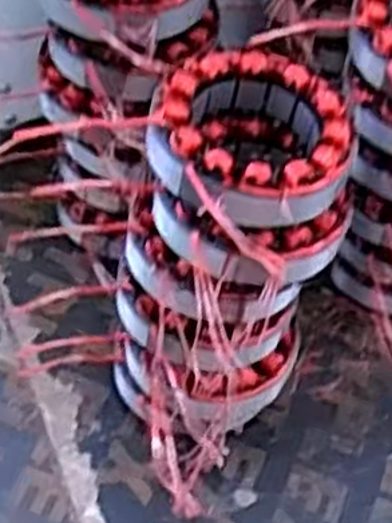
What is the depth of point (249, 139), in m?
0.38
